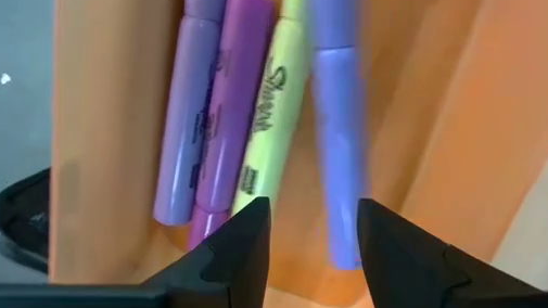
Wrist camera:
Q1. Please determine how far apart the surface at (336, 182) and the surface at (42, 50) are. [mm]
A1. Approximately 164 mm.

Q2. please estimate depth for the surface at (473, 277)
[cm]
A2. Approximately 6.0 cm.

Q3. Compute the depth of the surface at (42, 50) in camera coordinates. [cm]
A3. Approximately 18.3 cm.

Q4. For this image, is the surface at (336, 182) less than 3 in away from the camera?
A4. Nope.

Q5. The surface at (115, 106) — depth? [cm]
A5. Approximately 12.3 cm.

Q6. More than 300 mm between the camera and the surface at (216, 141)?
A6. Nope.

